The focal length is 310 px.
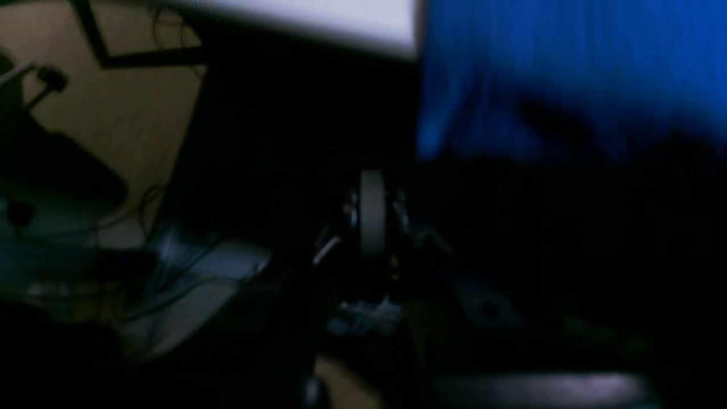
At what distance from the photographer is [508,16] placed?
0.094m

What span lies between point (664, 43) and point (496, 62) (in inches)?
1.95

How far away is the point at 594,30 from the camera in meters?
0.093

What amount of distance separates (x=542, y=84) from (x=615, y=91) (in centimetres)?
2.3

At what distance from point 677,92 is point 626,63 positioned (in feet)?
0.061

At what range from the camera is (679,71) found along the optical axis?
0.304 feet

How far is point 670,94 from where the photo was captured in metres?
0.094

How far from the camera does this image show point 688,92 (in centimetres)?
9.4

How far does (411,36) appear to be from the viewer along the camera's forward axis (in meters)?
0.100

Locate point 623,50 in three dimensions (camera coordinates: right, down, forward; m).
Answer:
(0.078, -0.048, 0.093)

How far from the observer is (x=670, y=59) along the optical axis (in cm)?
9.2

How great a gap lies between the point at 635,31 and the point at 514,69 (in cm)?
3.6

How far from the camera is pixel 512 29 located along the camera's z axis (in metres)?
0.095

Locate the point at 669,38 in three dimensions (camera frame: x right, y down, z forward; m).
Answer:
(0.091, -0.051, 0.091)

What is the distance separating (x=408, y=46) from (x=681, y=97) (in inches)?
3.43

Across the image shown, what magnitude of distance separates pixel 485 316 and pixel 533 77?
7.9 centimetres

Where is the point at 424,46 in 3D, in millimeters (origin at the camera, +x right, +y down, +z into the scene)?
(18, -53, 101)

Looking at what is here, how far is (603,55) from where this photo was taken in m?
0.094
